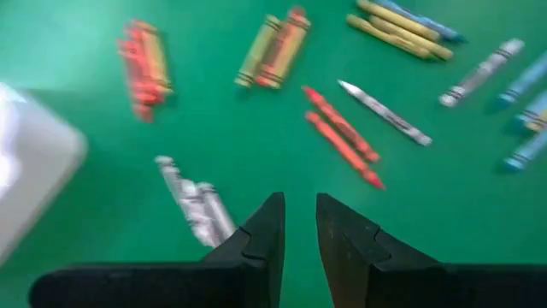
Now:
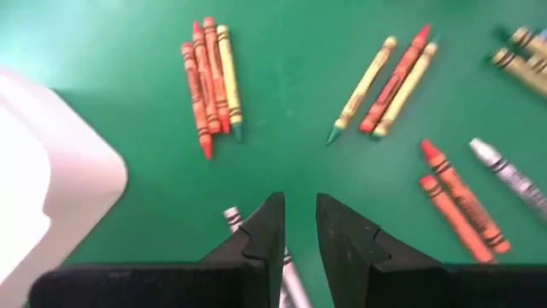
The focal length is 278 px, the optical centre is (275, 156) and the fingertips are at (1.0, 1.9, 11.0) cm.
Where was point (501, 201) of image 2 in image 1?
[367, 122]
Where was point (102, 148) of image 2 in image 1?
[63, 125]
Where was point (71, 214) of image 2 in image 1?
[36, 167]
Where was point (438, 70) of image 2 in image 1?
[314, 38]
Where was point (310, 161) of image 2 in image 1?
[224, 114]
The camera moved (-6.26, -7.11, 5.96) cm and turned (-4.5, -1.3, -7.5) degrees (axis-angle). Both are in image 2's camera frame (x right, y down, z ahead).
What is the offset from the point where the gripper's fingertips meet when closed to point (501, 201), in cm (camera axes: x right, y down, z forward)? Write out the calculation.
Same point in image 1: (367, 122)
Lens distortion: small
Without the rotation = (367, 122) rotated by (4.5, 1.3, 7.5) degrees = (380, 112)
Parallax in x = 380 - 501 = -121 px
Pixels from centre = 380 - 275 = 105 px
Depth = (focal length * move right - pixels from centre * move ahead) / parallax = (278 * (-6.26) - 105 * 5.96) / (-121) = (-1740.28 - 625.8) / (-121) = -2366.08 / (-121) = 19.6 cm
Right of the camera ≈ 16.2 cm
Down from the camera ≈ 3.2 cm
From the fingertips = (right, down, depth) - fingertips = (16.2, 3.2, 19.6) - (1.0, 1.9, 11.0) = (15.2, 1.3, 8.6) cm
Is that point where the fingertips would close? no
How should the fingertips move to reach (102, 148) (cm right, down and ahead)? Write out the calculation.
Same point in image 1: (63, 125)
Lens distortion: small
Without the rotation = (63, 125) rotated by (4.5, 1.3, 7.5) degrees = (77, 76)
Parallax in y = 76 - 148 = -72 px
Pixels from centre = 76 - 156 = -80 px
Depth = (focal length * move down - pixels from centre * move ahead) / parallax = (278 * (-7.11) - (-80) * 5.96) / (-72) = (-1976.58 - (-476.8)) / (-72) = -1499.78 / (-72) = 20.8 cm
Right of the camera ≈ -13.2 cm
Down from the camera ≈ -0.6 cm
From the fingertips = (right, down, depth) - fingertips = (-13.2, -0.6, 20.8) - (1.0, 1.9, 11.0) = (-14.2, -2.5, 9.8) cm
Is that point where the fingertips would close? no
